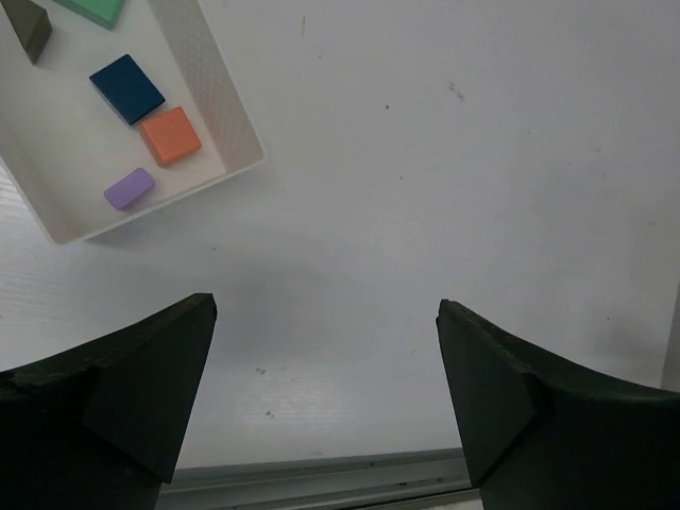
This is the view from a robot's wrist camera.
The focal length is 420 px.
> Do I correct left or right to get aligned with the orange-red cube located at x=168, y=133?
left
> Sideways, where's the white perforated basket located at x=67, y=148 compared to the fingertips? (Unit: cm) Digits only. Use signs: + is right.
-17.8
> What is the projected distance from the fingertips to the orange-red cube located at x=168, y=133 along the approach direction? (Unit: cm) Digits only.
15.9
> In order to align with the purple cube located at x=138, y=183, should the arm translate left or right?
left
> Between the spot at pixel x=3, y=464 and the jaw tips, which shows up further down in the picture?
the spot at pixel x=3, y=464
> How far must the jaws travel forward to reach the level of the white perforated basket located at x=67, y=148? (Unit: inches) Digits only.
5.9
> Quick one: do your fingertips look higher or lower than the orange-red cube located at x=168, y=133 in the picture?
lower
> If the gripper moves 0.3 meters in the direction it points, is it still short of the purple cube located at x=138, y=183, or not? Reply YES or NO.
NO
